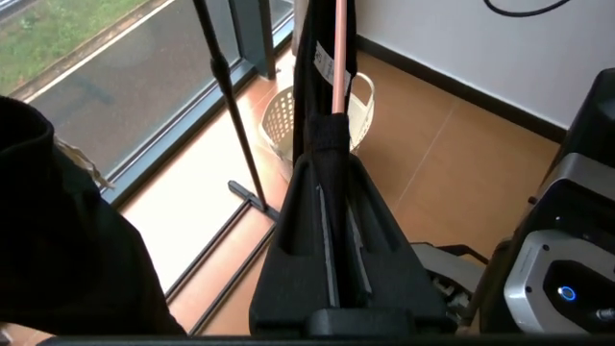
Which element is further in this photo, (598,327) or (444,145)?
(444,145)

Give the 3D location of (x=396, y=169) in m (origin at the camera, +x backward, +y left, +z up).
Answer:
(-1.383, -0.403, 0.020)

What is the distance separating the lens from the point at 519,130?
58.19 inches

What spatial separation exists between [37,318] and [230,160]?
1077 millimetres

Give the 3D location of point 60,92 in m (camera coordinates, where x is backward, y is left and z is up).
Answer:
(-0.955, 0.760, 0.252)

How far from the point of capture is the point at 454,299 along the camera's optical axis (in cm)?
94.3

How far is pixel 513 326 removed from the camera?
0.351m

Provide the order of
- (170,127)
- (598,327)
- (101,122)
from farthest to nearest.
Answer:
(170,127) > (101,122) > (598,327)

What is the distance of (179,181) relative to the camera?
1351mm

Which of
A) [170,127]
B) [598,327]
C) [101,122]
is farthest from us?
[170,127]

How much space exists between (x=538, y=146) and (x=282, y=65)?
1.319 meters

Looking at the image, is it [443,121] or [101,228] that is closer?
[101,228]

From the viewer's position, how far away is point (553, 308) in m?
0.347

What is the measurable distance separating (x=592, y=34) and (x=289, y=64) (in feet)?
4.129

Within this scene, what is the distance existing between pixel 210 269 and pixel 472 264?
0.901 m

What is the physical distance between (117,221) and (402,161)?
1.175m

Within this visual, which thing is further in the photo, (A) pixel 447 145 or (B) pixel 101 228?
(A) pixel 447 145

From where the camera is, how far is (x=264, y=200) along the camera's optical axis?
3.920ft

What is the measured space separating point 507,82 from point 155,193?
165.1cm

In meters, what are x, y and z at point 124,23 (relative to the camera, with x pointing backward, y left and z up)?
(-1.011, 0.593, 0.494)

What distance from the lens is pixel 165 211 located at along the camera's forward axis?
1.284m

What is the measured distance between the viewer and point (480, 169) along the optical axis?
4.532 feet

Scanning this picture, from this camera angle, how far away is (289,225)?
114 millimetres
